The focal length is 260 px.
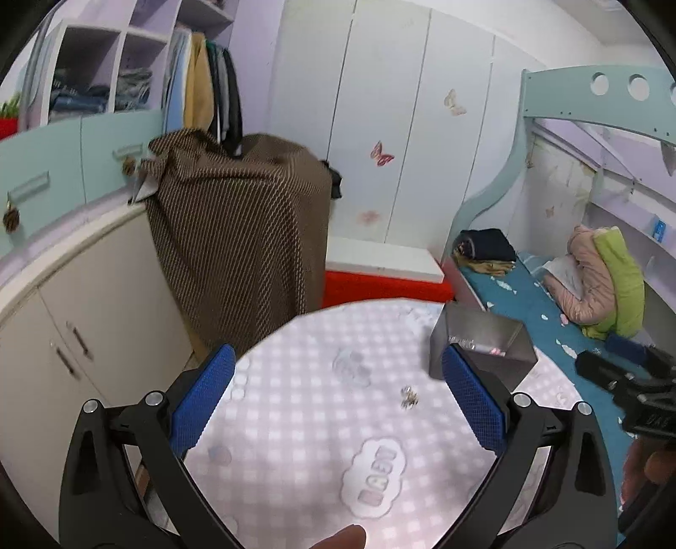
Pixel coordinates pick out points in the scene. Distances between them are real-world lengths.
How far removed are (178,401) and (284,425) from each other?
208mm

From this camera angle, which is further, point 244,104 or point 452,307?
point 244,104

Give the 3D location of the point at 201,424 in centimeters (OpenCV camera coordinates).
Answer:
(-4.9, 5.5, 7.2)

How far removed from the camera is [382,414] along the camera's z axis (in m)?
0.260

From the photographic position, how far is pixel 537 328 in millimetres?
862

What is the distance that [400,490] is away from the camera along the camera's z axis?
17.9 centimetres

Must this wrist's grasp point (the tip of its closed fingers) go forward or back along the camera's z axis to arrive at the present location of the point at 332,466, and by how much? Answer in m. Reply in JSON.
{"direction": "forward", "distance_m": 0.070}

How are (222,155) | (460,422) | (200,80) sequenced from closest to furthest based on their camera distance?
(460,422) < (200,80) < (222,155)

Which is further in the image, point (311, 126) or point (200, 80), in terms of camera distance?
point (311, 126)

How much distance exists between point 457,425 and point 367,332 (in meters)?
0.190

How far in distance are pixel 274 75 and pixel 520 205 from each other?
1.598m

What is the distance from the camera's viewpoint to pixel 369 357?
0.337 meters

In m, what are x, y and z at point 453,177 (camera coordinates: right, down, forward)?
(0.638, -0.522, 1.266)

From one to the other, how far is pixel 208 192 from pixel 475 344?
703 millimetres

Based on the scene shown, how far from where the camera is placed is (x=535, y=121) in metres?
0.991

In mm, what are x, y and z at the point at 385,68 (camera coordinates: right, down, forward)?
(234, -1018, 992)

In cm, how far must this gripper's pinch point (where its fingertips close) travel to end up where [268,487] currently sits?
18.0

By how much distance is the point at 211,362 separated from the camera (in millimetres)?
90

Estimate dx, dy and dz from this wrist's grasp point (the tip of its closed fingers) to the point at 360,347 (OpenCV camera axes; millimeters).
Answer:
(31, 71, 221)

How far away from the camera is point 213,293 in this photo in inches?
30.28

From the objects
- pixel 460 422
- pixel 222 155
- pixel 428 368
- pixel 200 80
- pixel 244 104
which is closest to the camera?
pixel 460 422

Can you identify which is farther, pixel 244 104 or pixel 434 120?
pixel 434 120

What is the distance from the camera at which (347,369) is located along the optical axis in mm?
315

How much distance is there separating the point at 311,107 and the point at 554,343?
5.163 feet

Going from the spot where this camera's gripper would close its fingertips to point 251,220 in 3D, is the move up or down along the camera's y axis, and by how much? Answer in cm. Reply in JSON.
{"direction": "up", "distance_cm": 16.6}

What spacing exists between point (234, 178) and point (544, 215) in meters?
1.798

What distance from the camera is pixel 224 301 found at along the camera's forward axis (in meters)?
0.769
